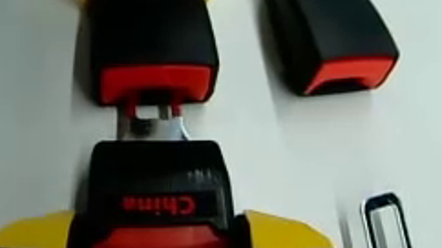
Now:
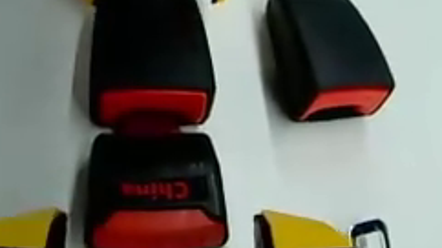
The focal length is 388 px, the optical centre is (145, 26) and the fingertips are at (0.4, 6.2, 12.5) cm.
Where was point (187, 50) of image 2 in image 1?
[188, 27]
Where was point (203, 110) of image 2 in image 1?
[207, 85]
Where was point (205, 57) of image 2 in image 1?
[207, 33]
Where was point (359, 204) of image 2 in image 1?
[367, 178]
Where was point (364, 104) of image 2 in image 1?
[368, 76]
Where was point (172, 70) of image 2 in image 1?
[173, 47]
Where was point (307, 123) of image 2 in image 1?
[311, 97]
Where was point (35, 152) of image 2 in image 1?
[38, 141]
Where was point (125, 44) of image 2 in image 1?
[125, 25]
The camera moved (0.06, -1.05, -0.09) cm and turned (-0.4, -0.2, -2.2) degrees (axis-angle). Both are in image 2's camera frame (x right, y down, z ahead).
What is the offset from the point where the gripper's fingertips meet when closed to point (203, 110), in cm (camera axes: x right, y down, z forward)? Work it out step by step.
Match in image 1: (207, 85)
Lens distortion: small
Without the rotation = (207, 85) rotated by (0.4, 0.2, 2.2) degrees = (206, 85)
Parallax in y = 85 - 110 = -25 px
Pixels from centre = 85 - 26 = 59 px
Depth = (focal length * move down - pixels from centre * move ahead) / parallax = (388 * (-1.05) - 59 * (-0.09)) / (-25) = (-407.4 - (-5.31)) / (-25) = -402.09 / (-25) = 16.1 cm
Right of the camera = (x - centre x) * depth / focal length = (203 - 145) * 16.1 / 388 = 2.4 cm
Down from the camera = (y - centre y) * depth / focal length = (110 - 26) * 16.1 / 388 = 3.5 cm
Offset = (right, down, depth) - fingertips = (2.4, 3.5, 16.1) - (0.4, 6.2, 12.5) = (2.0, -2.7, 3.6) cm
Between the fingers? no
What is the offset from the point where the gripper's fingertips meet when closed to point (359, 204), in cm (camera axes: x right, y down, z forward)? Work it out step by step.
Match in image 1: (367, 178)
Lens distortion: too large to triangulate
Depth ≈ 14.9 cm
Right of the camera ≈ 10.0 cm
Down from the camera ≈ 8.4 cm
Offset = (right, down, depth) - fingertips = (10.0, 8.4, 14.9) - (0.4, 6.2, 12.5) = (9.6, 2.2, 2.4) cm
Between the fingers? no
